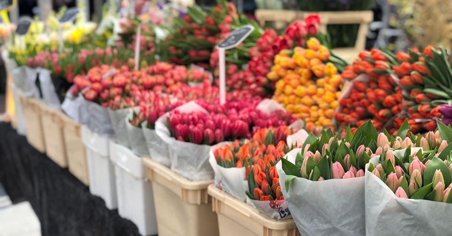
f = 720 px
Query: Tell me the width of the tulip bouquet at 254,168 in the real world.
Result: Approximately 0.19 m
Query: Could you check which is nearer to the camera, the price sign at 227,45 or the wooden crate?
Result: The price sign
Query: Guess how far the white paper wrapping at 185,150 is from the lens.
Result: Approximately 2.04 m
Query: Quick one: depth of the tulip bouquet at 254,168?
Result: Approximately 1.79 m
